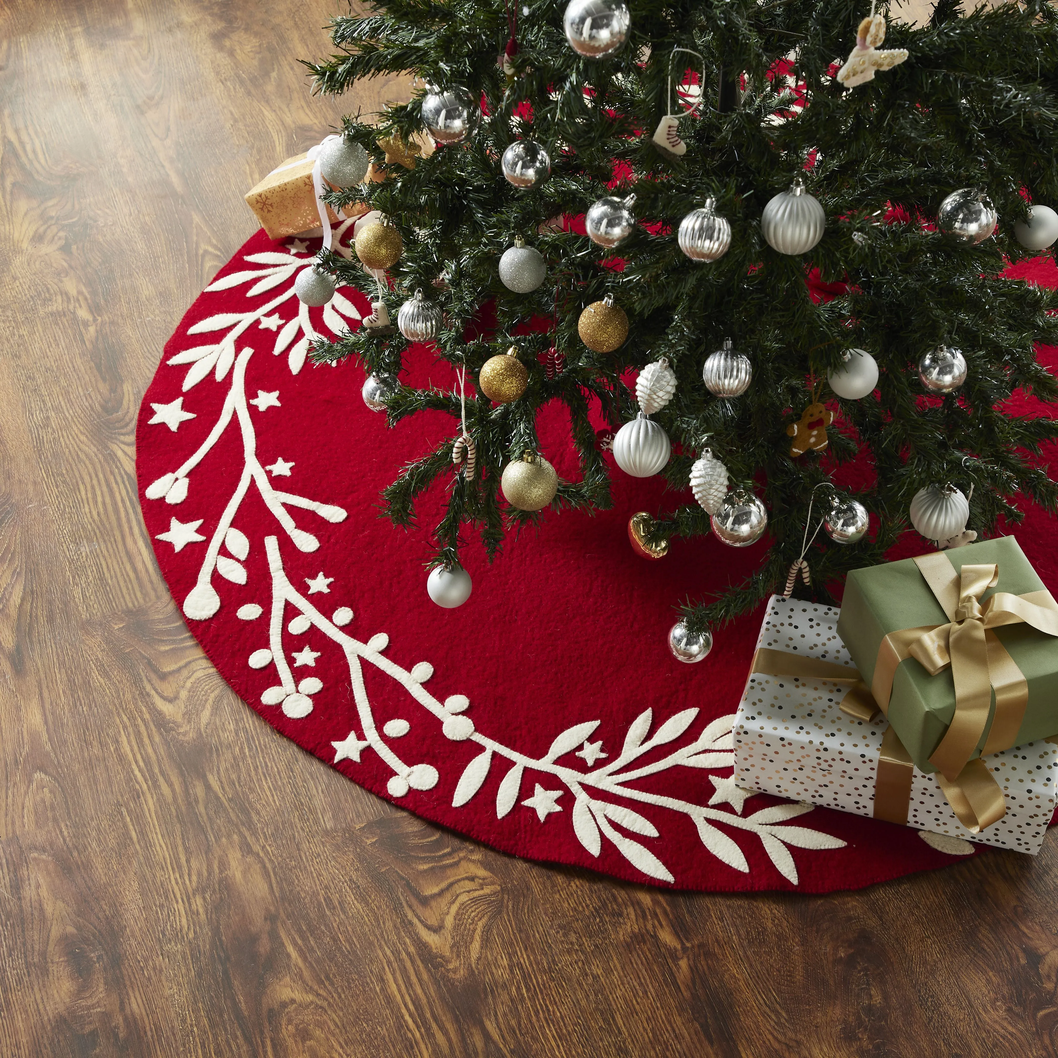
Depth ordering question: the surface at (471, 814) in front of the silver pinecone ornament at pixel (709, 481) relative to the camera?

no

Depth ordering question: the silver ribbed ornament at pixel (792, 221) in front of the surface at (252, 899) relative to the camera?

yes

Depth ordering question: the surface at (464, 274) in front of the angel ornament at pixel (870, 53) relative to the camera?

no

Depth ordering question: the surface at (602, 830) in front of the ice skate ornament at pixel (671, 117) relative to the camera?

no

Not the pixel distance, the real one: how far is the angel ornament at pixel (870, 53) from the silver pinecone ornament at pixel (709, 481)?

459mm

